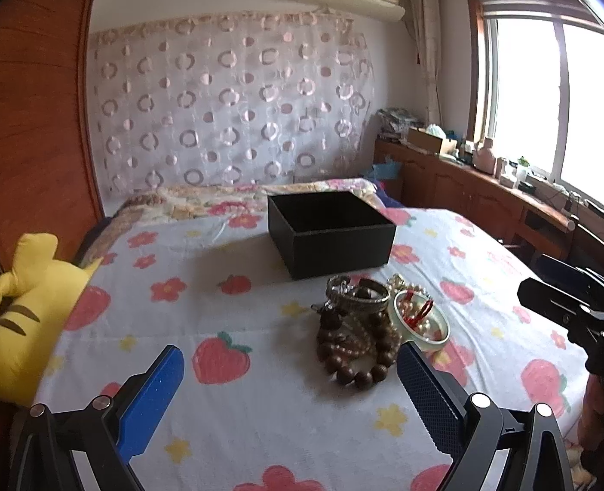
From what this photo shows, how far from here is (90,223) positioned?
3.006 ft

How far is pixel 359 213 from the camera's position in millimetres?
364

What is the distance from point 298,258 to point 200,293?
4.31 inches

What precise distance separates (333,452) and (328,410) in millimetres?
33

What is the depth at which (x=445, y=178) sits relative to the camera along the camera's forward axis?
1.522 meters

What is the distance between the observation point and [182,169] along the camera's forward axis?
1879mm

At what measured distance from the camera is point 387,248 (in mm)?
303

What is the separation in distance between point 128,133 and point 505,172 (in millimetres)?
2570

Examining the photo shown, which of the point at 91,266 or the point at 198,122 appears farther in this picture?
the point at 198,122

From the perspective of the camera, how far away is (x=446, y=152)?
159.6 cm

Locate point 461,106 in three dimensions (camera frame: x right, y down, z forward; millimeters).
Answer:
(1268, -1137, 1616)

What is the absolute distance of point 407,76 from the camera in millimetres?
1958

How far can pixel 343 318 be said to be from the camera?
0.226 metres

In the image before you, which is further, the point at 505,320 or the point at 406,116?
the point at 406,116

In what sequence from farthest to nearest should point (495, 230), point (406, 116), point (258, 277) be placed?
point (406, 116) > point (495, 230) > point (258, 277)

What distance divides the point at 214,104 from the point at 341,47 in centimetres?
112.3

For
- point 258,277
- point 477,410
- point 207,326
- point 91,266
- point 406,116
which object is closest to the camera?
point 477,410

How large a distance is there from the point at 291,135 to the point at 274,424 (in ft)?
6.954

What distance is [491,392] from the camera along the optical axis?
0.522ft

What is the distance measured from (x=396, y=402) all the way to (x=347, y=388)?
4.0cm

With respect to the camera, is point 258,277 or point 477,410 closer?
point 477,410

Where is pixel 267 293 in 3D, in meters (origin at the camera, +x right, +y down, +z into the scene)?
(-0.035, 0.049, 0.267)

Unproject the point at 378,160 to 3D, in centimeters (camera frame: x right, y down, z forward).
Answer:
(68.0, -76.5, 220.9)
